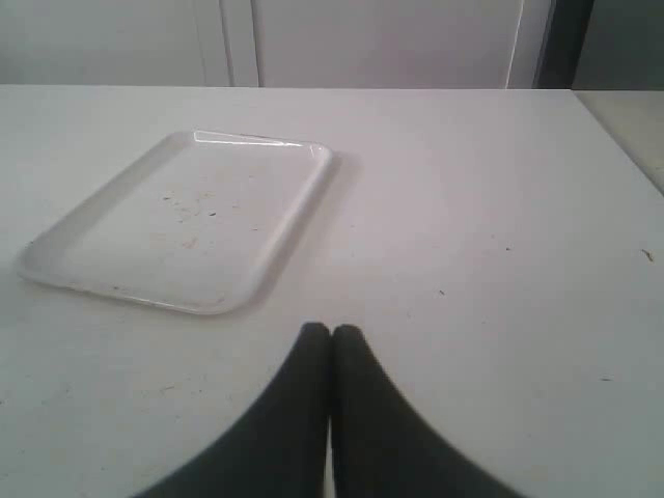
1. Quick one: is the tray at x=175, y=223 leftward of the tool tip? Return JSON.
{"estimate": true}
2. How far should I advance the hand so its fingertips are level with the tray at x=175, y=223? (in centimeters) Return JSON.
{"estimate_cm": 32}
